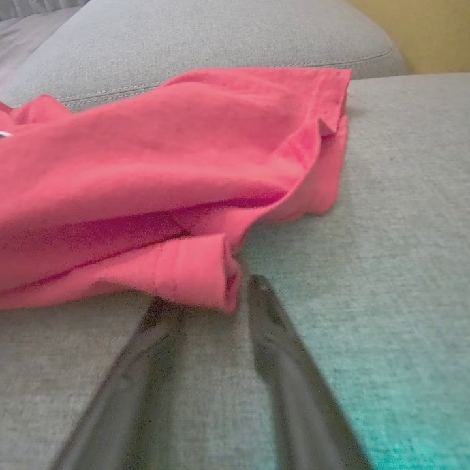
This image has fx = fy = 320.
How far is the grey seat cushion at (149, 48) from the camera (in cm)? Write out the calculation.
Actual size ≈ 49.0 cm
Edge pixels: (25, 62), (373, 23)
Size in the image = √((373 − 25)² + (62 − 23)²) = 350 px
Depth = focal length × actual size ÷ size in the image = 320 × 49.0 ÷ 350 = 44.8 cm
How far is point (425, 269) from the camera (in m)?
0.10
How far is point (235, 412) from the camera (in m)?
0.08
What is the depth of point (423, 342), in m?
0.09
